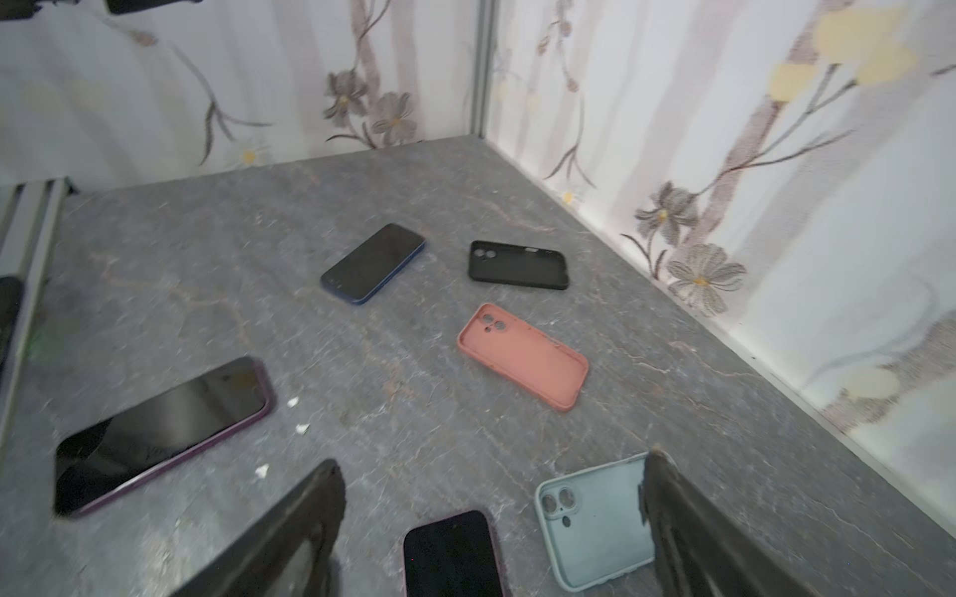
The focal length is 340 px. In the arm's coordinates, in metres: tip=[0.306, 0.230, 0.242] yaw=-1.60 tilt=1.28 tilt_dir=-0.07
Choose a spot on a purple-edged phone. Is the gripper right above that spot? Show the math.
Purple-edged phone: at (449, 554)
Going straight down, the gripper lands at: (444, 594)
Error right in the image ≈ 0.001 m
Error up in the image ≈ 0.022 m
Image right, in the arm's axes = (cos(yaw), sin(yaw)) = (cos(-1.60), sin(-1.60)) = (-0.029, -1.000)
Image up, in the arm's axes = (-sin(yaw), cos(yaw)) = (1.000, -0.029)
Move = error right · image right + error up · image up = 0.001 · (-0.029, -1.000) + 0.022 · (1.000, -0.029) = (0.022, -0.002) m
Target = tip + move = (0.306, 0.230) + (0.022, -0.002) = (0.328, 0.228) m
Distance to move = √(0.022² + (-0.002)²) = 0.022 m
Lined up (within 0.02 m)? 0.022 ≥ 0.02, so no
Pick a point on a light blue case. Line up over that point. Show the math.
Light blue case: at (599, 542)
Going straight down, the gripper lands at: (444, 594)
Error right in the image ≈ 0.129 m
Error up in the image ≈ 0.034 m
Image right, in the arm's axes = (cos(yaw), sin(yaw)) = (cos(-1.60), sin(-1.60)) = (-0.029, -1.000)
Image up, in the arm's axes = (-sin(yaw), cos(yaw)) = (1.000, -0.029)
Move = error right · image right + error up · image up = 0.129 · (-0.029, -1.000) + 0.034 · (1.000, -0.029) = (0.030, -0.130) m
Target = tip + move = (0.306, 0.230) + (0.030, -0.130) = (0.336, 0.100) m
Distance to move = √(0.030² + (-0.130)²) = 0.133 m
Lined up before moving (within 0.02 m)? 0.133 ≥ 0.02, so no
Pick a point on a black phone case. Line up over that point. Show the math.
Black phone case: at (506, 264)
Going straight down, the gripper lands at: (444, 594)
Error right in the image ≈ 0.060 m
Error up in the image ≈ 0.356 m
Image right, in the arm's axes = (cos(yaw), sin(yaw)) = (cos(-1.60), sin(-1.60)) = (-0.029, -1.000)
Image up, in the arm's axes = (-sin(yaw), cos(yaw)) = (1.000, -0.029)
Move = error right · image right + error up · image up = 0.060 · (-0.029, -1.000) + 0.356 · (1.000, -0.029) = (0.354, -0.070) m
Target = tip + move = (0.306, 0.230) + (0.354, -0.070) = (0.660, 0.160) m
Distance to move = √(0.354² + (-0.070)²) = 0.361 m
Lined up before moving (within 0.02 m)? 0.361 ≥ 0.02, so no
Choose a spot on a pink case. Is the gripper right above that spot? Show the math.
Pink case: at (499, 341)
Going straight down, the gripper lands at: (444, 594)
Error right in the image ≈ 0.047 m
Error up in the image ≈ 0.222 m
Image right, in the arm's axes = (cos(yaw), sin(yaw)) = (cos(-1.60), sin(-1.60)) = (-0.029, -1.000)
Image up, in the arm's axes = (-sin(yaw), cos(yaw)) = (1.000, -0.029)
Move = error right · image right + error up · image up = 0.047 · (-0.029, -1.000) + 0.222 · (1.000, -0.029) = (0.221, -0.053) m
Target = tip + move = (0.306, 0.230) + (0.221, -0.053) = (0.527, 0.177) m
Distance to move = √(0.221² + (-0.053)²) = 0.227 m
Lined up (within 0.02 m)? 0.227 ≥ 0.02, so no
